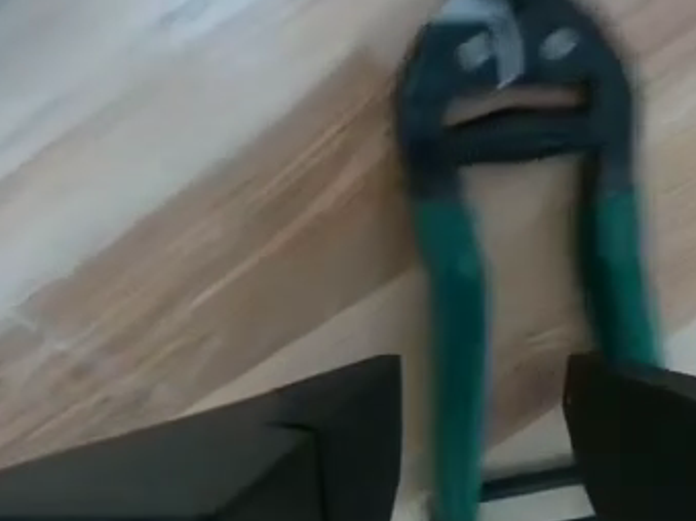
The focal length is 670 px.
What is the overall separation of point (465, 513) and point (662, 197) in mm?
74

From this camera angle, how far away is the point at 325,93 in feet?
0.393

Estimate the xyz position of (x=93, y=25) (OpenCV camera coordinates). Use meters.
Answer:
(-0.042, -0.039, 0.115)

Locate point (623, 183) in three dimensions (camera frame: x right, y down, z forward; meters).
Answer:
(0.051, -0.014, 0.117)

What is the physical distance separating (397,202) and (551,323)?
0.131ft

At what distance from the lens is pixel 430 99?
113mm

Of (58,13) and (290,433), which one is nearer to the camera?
(290,433)

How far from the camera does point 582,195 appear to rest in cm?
12.2

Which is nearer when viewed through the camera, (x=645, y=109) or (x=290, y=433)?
(x=290, y=433)

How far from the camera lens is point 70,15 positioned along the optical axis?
11.5 cm

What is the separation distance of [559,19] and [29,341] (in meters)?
0.110

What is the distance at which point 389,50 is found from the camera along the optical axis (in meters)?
0.119

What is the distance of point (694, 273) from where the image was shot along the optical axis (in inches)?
5.18

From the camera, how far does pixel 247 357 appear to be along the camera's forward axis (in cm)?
12.8

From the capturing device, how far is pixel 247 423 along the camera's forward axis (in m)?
0.071

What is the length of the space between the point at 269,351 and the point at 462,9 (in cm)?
7.1

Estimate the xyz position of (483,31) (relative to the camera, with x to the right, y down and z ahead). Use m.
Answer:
(0.023, -0.039, 0.113)

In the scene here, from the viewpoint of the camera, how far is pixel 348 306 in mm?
128

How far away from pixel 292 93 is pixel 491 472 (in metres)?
0.086

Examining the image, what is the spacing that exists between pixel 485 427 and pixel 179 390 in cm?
6.1
